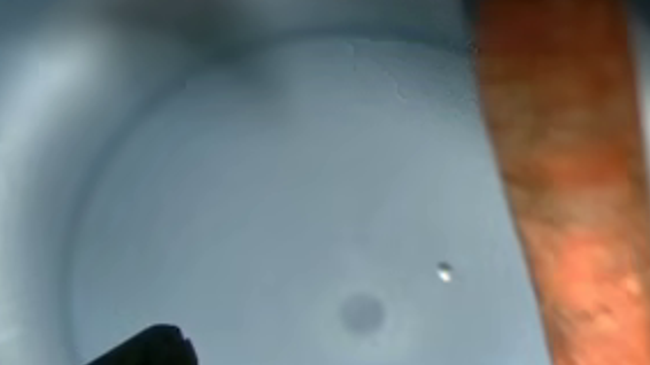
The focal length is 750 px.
**Question:** Please report the distance between the lens and the spot at (419, 246). (Unit: cm)
**Answer:** 15 cm

**Question:** How far do you reckon the spot at (455, 111) is from the spot at (297, 92) in cm?
**Answer:** 3 cm

**Question:** Please tell me the depth of the spot at (547, 272) as seen from the camera. (Unit: cm)
**Answer:** 13 cm

**Question:** Estimate the real-world distance between the spot at (625, 221) and the spot at (419, 246). (Unit: cm)
**Answer:** 5 cm

